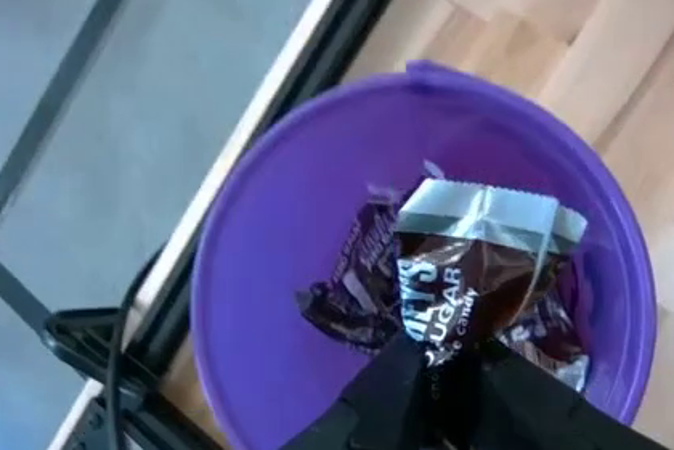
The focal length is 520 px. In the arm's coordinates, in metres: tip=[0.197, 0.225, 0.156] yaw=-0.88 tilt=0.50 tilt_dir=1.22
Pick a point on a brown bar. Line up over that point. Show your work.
Brown bar: at (466, 283)
Going straight down, the gripper lands at: (445, 354)
Gap right in the image ≈ 0.008 m
Gap up in the image ≈ 0.014 m
Image right, in the arm's axes = (cos(yaw), sin(yaw)) = (cos(-0.88), sin(-0.88)) = (0.637, -0.771)
Image up, in the arm's axes = (-sin(yaw), cos(yaw)) = (0.771, 0.637)
Move = gap right · image right + gap up · image up = 0.008 · (0.637, -0.771) + 0.014 · (0.771, 0.637) = (0.016, 0.003) m
Goal = tip + move = (0.197, 0.225) + (0.016, 0.003) = (0.213, 0.228) m
Length of the move = √(0.016² + 0.003²) = 0.016 m
Lined up before moving (within 0.02 m)? 0.016 < 0.02, so yes
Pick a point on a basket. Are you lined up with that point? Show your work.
Basket: at (251, 259)
Going straight down, the gripper lands at: (445, 354)
Gap right in the image ≈ -0.086 m
Gap up in the image ≈ 0.028 m
Image right, in the arm's axes = (cos(yaw), sin(yaw)) = (cos(-0.88), sin(-0.88)) = (0.637, -0.771)
Image up, in the arm's axes = (-sin(yaw), cos(yaw)) = (0.771, 0.637)
Move = gap right · image right + gap up · image up = -0.086 · (0.637, -0.771) + 0.028 · (0.771, 0.637) = (-0.033, 0.084) m
Goal = tip + move = (0.197, 0.225) + (-0.033, 0.084) = (0.164, 0.309) m
Length of the move = √((-0.033)² + 0.084²) = 0.090 m
Lined up (within 0.02 m)? 0.090 ≥ 0.02, so no
